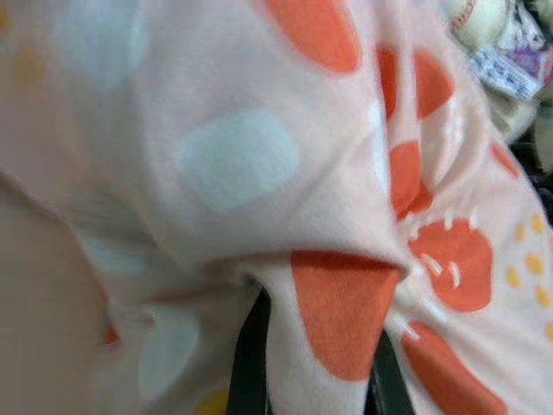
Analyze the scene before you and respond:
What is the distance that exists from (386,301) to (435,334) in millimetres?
51

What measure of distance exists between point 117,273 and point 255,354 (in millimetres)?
51

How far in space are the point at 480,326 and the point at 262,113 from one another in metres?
0.102

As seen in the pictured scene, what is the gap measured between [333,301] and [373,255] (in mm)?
15

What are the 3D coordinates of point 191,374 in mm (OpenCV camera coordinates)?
(-23, 43, 92)

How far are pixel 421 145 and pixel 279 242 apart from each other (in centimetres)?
7.6

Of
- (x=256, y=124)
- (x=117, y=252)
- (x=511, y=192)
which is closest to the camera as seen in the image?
(x=256, y=124)

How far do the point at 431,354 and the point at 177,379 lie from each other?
68 mm

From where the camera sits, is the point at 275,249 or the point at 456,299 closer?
the point at 275,249

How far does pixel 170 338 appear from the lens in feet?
0.297

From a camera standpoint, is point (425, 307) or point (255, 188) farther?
point (425, 307)

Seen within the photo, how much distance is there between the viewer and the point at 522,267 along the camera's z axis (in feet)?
0.407

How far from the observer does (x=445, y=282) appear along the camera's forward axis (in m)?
0.110

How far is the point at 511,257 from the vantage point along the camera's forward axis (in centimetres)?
12.3

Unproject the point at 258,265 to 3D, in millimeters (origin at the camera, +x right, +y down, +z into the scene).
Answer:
(-4, 11, 67)

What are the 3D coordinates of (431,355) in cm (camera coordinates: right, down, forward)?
(4.0, 3.9, 9.3)

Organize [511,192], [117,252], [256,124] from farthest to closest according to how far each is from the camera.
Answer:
[511,192] → [117,252] → [256,124]

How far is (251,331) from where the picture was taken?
66mm

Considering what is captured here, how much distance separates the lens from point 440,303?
111 millimetres

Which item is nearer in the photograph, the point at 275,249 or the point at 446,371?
the point at 275,249

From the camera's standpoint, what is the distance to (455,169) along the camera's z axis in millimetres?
121

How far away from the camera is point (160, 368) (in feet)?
0.334

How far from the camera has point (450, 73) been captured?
0.111 metres
